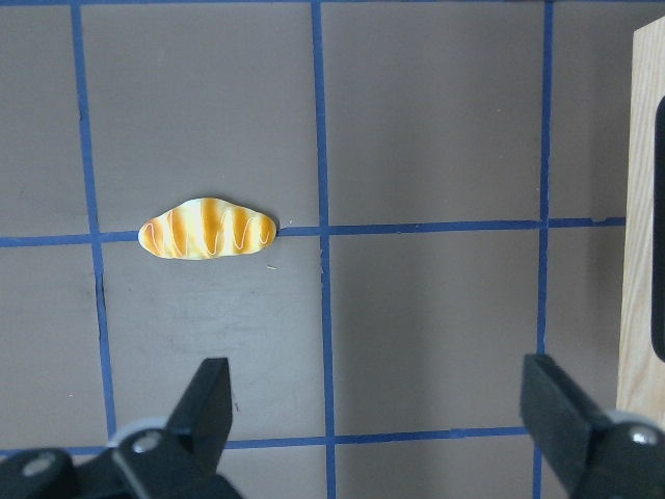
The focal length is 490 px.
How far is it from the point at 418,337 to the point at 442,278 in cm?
7.1

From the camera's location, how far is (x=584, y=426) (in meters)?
0.11

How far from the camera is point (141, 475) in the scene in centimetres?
8.8

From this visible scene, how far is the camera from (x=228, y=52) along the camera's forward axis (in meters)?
0.49

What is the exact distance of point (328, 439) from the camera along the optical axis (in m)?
0.55

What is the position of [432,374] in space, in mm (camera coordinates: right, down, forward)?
(102, 142, 544)

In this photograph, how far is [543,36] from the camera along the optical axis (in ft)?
1.65

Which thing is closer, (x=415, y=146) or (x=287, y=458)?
(x=415, y=146)

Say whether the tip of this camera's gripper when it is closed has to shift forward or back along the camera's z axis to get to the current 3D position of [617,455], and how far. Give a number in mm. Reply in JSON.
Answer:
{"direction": "back", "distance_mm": 67}

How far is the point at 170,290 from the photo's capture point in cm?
51.7

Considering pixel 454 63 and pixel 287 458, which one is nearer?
pixel 454 63

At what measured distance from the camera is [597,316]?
0.54 metres

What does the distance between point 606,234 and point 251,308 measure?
1.296 ft

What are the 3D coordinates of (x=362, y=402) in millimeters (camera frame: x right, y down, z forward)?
(23, 173, 544)

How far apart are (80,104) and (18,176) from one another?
3.86 inches

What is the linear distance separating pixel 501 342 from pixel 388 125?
0.884ft

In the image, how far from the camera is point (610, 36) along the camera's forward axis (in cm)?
50.5

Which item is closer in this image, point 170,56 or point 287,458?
point 170,56

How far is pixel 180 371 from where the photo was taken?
52.9 cm

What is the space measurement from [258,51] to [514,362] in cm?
43.3

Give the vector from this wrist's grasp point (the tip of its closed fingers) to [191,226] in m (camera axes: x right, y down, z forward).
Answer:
(-0.160, -0.060, 0.326)

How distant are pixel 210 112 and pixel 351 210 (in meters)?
0.18

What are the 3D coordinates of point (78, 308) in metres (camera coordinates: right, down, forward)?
(-0.278, 0.064, 0.514)

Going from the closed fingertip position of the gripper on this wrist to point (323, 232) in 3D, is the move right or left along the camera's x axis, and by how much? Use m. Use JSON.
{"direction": "left", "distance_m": 0.030}

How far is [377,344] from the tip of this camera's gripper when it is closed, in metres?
0.38
